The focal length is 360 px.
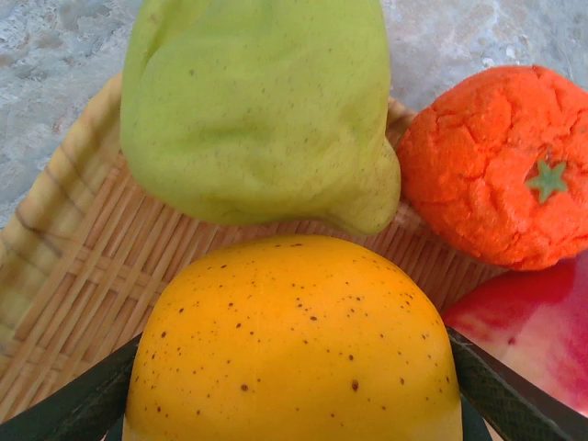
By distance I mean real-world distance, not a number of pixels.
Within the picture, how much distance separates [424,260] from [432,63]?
0.097 m

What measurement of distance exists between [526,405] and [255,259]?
2.17 inches

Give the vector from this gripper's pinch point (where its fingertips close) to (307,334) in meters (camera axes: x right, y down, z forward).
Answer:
(0.001, -0.013, -0.031)

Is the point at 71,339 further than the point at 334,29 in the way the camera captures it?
Yes

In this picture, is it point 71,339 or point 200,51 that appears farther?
point 71,339

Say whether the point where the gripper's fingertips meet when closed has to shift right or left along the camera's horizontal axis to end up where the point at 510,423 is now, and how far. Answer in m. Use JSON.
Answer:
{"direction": "right", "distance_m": 0.035}

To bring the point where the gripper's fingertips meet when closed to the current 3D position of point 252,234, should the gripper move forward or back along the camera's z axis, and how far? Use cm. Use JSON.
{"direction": "forward", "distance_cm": 3.5}

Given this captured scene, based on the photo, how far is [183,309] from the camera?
0.072m

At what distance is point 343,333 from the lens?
0.066 m

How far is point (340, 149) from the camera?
0.072m

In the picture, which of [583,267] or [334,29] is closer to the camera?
[334,29]

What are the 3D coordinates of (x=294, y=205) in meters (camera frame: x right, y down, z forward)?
(0.000, -0.004, 0.077)

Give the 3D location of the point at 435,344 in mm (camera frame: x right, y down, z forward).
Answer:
(29, 25, 72)

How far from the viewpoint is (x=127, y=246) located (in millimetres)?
117

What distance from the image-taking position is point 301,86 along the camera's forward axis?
0.207 feet

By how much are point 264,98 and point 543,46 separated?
200mm

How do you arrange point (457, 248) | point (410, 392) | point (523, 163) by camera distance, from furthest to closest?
point (457, 248) > point (523, 163) > point (410, 392)

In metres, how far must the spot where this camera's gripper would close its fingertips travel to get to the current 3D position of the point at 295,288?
0.031

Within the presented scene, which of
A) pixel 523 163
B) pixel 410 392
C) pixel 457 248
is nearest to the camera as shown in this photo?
pixel 410 392

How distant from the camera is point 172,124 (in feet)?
0.225

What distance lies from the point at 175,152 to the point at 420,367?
62 mm

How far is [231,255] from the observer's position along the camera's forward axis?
8.4cm

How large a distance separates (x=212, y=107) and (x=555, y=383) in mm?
105

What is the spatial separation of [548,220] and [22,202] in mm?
145

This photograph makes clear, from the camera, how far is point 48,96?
0.431ft

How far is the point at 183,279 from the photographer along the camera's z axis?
0.081 meters

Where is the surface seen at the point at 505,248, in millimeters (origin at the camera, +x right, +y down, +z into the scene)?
(58, 7, 97)
